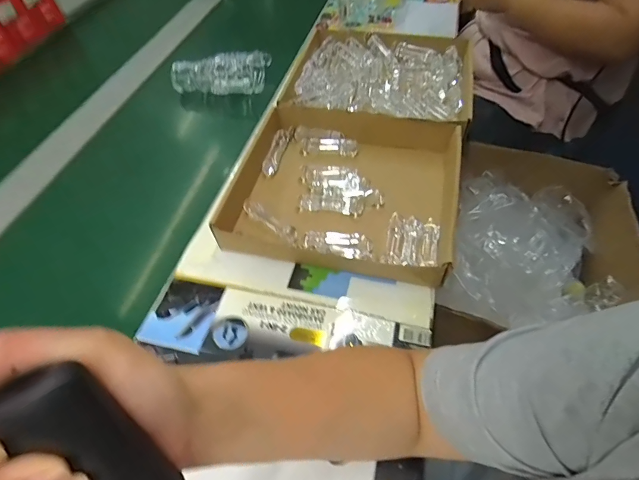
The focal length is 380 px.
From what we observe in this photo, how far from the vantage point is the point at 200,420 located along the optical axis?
0.197 m

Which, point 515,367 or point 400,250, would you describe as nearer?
point 515,367

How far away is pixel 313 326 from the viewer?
17.99 inches

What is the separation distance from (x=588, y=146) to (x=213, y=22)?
3.543 ft

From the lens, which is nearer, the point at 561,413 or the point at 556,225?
the point at 561,413

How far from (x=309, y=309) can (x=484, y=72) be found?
75.8 centimetres

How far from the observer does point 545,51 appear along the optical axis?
78.0 centimetres

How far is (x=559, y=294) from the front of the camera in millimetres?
669

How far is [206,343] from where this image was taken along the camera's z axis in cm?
44.9

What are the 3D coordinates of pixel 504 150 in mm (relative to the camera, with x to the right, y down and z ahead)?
(368, -177, 759)

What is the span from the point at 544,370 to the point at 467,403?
0.062 metres

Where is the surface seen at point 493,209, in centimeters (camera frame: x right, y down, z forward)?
(32.3, -5.6, 70.8)

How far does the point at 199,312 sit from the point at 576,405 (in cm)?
39.3

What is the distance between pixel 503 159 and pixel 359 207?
0.402 meters

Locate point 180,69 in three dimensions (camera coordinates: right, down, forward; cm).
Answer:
(-27.6, -33.7, 75.9)

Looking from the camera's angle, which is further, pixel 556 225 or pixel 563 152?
pixel 563 152

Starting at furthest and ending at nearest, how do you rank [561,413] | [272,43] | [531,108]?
[272,43]
[531,108]
[561,413]

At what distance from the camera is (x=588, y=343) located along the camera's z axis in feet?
0.727

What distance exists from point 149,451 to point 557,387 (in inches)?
8.79

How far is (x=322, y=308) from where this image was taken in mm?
469

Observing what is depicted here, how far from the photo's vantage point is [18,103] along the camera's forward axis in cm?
90.6

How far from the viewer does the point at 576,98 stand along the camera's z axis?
0.865 m

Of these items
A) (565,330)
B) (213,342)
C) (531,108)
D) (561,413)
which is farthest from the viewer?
(531,108)
